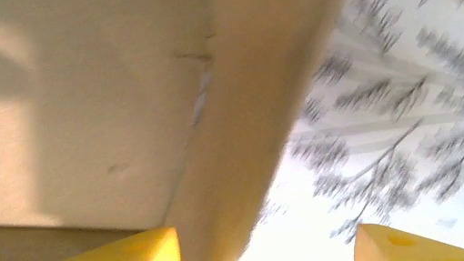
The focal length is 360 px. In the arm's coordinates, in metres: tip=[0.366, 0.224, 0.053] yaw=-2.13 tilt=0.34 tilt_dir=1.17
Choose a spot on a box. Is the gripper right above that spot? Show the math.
Box: at (107, 54)
Going straight down, the gripper lands at: (302, 158)
Gap right in the image: about -0.062 m
Gap up in the image: about 0.038 m
Image right, in the arm's axes = (cos(yaw), sin(yaw)) = (cos(-2.13), sin(-2.13)) = (-0.531, -0.848)
Image up, in the arm's axes = (-sin(yaw), cos(yaw)) = (0.848, -0.531)
Move = gap right * image right + gap up * image up = -0.062 * (-0.531, -0.848) + 0.038 * (0.848, -0.531) = (0.065, 0.032) m
New position = tip + move = (0.366, 0.224) + (0.065, 0.032) = (0.431, 0.256) m
Length of the move = sqrt(0.065^2 + 0.032^2) = 0.072 m
Lined up (within 0.02 m)? 0.072 >= 0.02, so no
